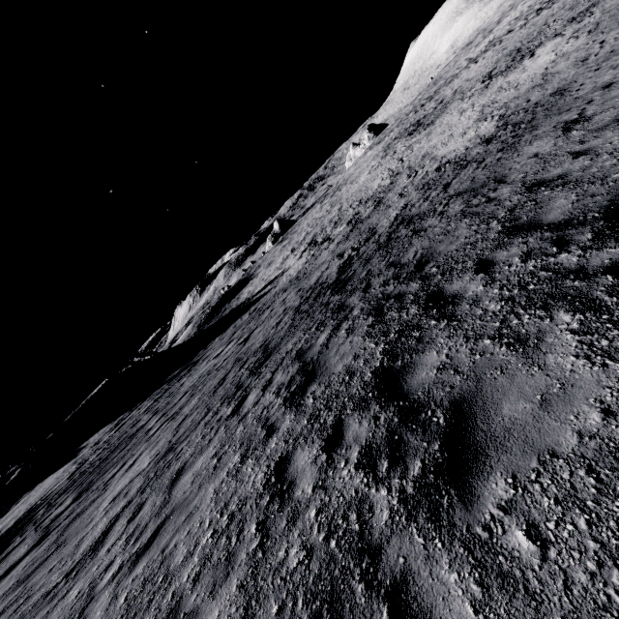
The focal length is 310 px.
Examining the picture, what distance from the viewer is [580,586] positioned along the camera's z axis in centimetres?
183

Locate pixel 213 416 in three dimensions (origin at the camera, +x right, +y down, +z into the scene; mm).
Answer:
(-2903, 3224, 9336)

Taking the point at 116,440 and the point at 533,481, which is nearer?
the point at 533,481

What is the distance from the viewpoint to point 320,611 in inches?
106

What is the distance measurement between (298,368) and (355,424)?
3545 mm

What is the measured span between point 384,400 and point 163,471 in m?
6.91

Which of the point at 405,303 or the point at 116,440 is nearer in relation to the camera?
the point at 405,303

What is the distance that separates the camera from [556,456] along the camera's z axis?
2.46 meters

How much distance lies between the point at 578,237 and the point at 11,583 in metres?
15.4

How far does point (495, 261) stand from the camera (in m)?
5.64

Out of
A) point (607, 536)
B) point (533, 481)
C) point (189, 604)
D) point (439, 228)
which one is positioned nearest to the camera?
point (607, 536)

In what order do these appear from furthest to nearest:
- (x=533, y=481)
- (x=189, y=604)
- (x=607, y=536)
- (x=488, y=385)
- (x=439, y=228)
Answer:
1. (x=439, y=228)
2. (x=189, y=604)
3. (x=488, y=385)
4. (x=533, y=481)
5. (x=607, y=536)

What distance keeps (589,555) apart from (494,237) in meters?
5.90

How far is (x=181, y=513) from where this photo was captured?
19.0 ft

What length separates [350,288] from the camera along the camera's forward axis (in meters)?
10.8

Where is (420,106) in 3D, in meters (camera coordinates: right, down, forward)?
(22.15, -40.53, 61.91)

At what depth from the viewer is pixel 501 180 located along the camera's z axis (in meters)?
9.27

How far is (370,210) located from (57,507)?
24.7 meters

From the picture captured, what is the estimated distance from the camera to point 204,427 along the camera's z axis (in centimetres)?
898

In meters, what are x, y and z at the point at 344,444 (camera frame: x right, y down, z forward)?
(0.49, 1.87, 4.30)

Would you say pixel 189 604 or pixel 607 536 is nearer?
pixel 607 536

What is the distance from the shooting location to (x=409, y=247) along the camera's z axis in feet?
33.3

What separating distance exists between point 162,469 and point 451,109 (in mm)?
37202
